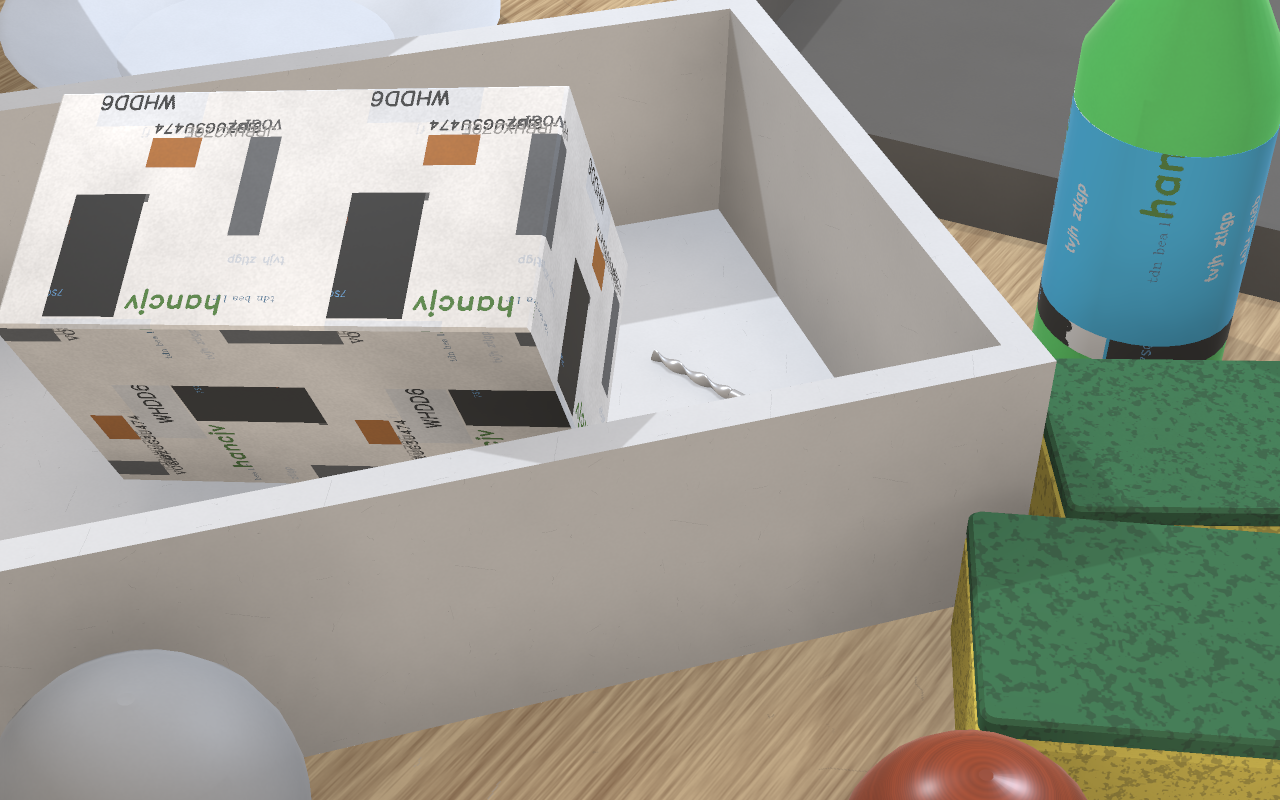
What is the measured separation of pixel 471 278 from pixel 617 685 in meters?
0.111

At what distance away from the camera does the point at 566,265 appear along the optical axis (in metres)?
0.488

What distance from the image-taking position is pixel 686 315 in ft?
2.060

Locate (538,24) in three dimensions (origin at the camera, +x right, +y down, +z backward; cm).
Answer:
(-3.0, -11.2, -62.0)

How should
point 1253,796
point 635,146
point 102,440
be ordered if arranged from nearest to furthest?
1. point 1253,796
2. point 102,440
3. point 635,146

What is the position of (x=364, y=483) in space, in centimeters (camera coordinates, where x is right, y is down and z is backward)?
(-6.0, 1.8, -45.1)

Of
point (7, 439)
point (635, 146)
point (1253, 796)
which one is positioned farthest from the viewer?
point (635, 146)

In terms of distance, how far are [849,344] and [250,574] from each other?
208 millimetres

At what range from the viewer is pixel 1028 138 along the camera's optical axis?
2.349 ft

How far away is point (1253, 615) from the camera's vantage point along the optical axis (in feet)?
1.564

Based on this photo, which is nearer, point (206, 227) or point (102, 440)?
point (206, 227)

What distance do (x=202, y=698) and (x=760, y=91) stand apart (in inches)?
11.16

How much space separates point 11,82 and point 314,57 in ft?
0.610

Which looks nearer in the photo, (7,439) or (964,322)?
(964,322)

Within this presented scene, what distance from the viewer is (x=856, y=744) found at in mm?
496

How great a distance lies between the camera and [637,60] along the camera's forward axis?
631 mm

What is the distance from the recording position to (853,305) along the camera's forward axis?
0.581 m

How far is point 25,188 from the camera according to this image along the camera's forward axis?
1.932 feet

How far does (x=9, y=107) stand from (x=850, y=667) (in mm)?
276

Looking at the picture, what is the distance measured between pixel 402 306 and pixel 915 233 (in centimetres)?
14.4

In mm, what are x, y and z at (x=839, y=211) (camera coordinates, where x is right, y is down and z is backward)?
(56, -52, -578)

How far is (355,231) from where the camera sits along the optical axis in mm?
477

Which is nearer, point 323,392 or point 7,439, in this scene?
point 323,392
